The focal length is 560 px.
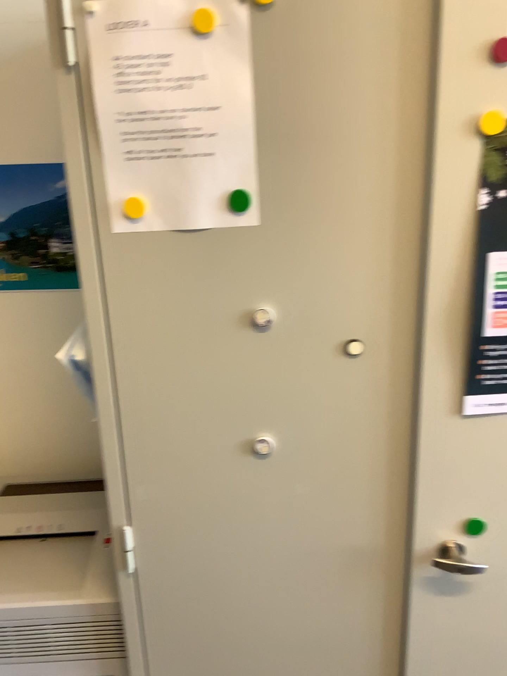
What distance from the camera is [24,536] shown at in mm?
1241

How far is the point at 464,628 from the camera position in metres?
0.97

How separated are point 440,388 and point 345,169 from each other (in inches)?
13.9

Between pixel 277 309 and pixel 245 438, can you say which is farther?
pixel 245 438

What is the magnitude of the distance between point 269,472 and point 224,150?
0.50 metres

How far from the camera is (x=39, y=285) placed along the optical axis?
4.43 ft

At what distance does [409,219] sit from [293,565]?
0.61 meters

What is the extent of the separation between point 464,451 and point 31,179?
107 cm

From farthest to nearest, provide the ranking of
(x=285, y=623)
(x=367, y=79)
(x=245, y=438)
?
(x=285, y=623), (x=245, y=438), (x=367, y=79)

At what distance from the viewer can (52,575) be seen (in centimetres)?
109

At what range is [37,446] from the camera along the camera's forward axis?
1479mm

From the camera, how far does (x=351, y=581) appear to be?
3.21ft

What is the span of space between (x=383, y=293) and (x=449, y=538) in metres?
0.43

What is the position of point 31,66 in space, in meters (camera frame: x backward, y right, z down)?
(-1.21, -0.48, -0.57)

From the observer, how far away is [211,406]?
89 centimetres

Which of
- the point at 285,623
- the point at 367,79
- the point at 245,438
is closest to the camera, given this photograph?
the point at 367,79

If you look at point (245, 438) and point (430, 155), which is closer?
point (430, 155)

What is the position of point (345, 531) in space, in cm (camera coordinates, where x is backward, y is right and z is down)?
(-95, 16, 34)

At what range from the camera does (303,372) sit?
2.84 ft

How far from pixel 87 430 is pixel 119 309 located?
0.72 metres

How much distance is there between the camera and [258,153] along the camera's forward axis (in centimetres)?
78

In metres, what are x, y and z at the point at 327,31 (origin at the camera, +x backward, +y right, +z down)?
(-0.73, 0.10, -0.39)

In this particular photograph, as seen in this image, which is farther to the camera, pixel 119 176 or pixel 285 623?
pixel 285 623
